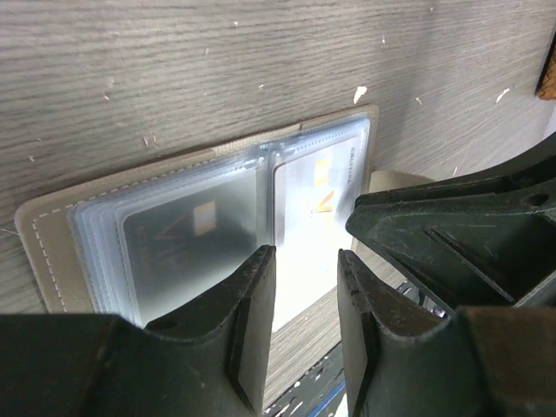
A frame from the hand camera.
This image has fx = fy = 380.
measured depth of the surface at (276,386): 24.2 cm
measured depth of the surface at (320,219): 18.9 cm
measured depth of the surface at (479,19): 23.8 cm
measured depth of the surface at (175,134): 12.1 cm
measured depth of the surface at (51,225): 10.7 cm
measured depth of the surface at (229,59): 12.4 cm
